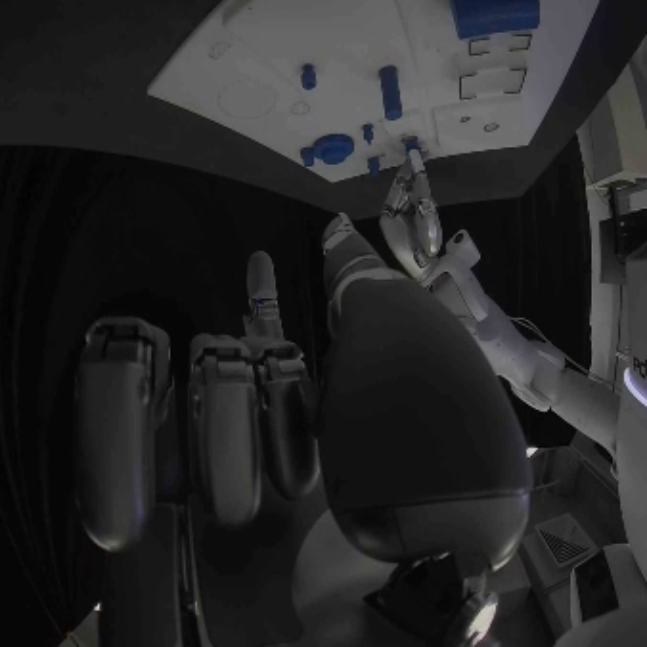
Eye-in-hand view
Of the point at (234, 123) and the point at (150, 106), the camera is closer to the point at (150, 106).
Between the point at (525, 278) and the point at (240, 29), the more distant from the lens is the point at (525, 278).
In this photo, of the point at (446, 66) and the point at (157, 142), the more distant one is the point at (157, 142).
